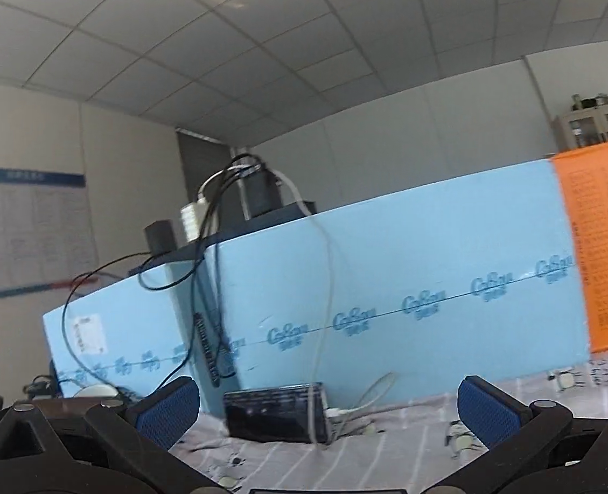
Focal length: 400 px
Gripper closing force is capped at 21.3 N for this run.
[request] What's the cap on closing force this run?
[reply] Closing force is capped at 21.3 N.
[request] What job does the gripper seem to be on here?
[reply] Not certain, but it may be about to handle the plugged-in device or its cable, since the open jaws face them.
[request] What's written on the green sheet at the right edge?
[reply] That sheet is orange, text not legible.
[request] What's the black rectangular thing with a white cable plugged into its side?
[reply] It looks like a phone or similar small screen device lying on its side.
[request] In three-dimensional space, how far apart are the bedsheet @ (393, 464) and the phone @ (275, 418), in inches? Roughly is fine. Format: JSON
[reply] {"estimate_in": 7}
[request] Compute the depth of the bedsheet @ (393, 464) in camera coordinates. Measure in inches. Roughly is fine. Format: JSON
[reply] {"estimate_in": 13}
